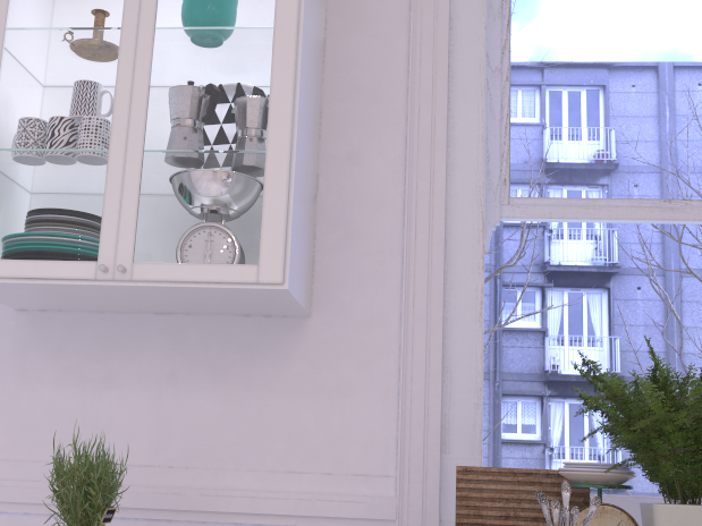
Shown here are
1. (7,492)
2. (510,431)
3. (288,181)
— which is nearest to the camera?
(288,181)

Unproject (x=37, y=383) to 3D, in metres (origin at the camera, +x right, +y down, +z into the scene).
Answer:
(-0.85, 0.33, 2.72)

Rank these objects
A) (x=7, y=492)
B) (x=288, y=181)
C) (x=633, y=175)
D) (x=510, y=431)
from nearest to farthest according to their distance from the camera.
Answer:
(x=288, y=181) < (x=7, y=492) < (x=633, y=175) < (x=510, y=431)

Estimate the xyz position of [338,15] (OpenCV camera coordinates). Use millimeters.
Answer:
(-36, -711, 2874)

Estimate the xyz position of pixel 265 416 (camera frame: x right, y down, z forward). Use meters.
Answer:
(-0.22, 0.40, 2.64)

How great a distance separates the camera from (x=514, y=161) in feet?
9.47

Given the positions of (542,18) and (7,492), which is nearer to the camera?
(7,492)

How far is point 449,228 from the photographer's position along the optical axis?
275cm

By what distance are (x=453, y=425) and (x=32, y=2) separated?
1.53 meters

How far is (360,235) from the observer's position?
2.73 metres

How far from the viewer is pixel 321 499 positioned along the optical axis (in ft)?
8.41

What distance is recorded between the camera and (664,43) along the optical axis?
2920mm

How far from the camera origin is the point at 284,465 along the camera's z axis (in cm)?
261

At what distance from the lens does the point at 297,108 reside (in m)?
2.41

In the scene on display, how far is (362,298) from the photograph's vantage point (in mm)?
2687

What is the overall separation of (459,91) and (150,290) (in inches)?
41.3

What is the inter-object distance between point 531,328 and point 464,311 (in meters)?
3.37

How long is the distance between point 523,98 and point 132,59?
3.73ft

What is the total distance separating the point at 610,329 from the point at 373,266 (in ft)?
11.7

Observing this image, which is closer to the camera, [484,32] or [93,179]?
[93,179]

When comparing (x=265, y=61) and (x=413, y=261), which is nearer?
(x=265, y=61)

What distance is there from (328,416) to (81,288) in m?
0.71

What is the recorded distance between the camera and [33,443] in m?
2.69
